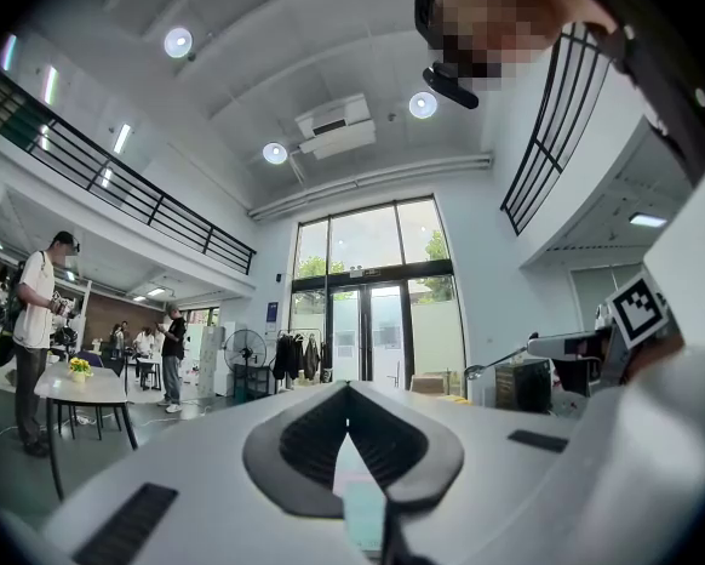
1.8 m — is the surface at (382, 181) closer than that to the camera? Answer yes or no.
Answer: no
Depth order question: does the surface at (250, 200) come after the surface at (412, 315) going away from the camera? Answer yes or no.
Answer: yes
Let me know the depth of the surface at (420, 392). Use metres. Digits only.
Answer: 2.39
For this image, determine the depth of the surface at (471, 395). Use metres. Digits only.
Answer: 2.32
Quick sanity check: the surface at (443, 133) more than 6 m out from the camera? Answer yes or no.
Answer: no
